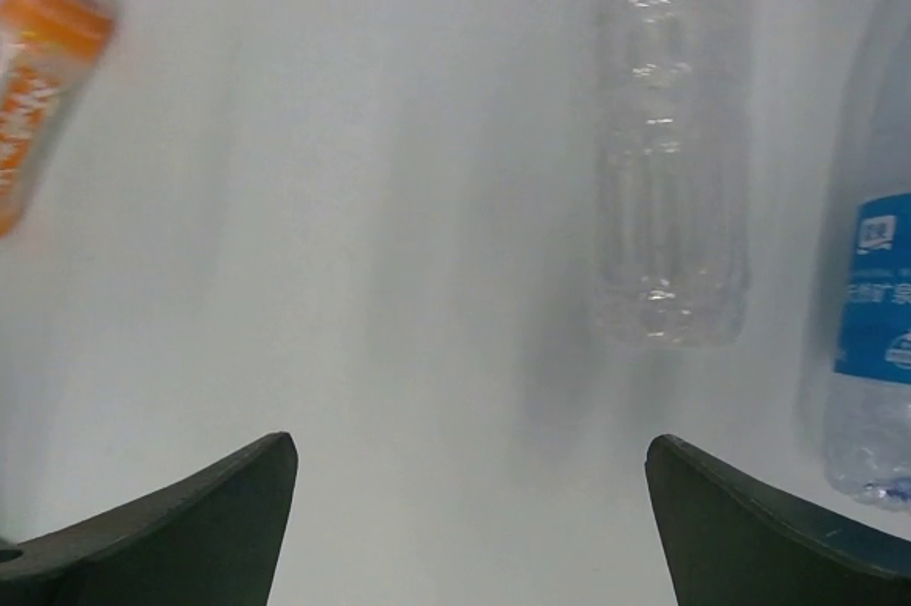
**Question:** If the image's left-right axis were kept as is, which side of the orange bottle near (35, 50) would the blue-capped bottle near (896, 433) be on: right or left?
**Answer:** right

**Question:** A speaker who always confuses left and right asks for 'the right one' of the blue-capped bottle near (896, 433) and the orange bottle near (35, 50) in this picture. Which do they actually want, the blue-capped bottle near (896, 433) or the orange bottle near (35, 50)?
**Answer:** the orange bottle

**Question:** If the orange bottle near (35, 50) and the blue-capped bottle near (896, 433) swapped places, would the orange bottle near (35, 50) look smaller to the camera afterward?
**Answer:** no

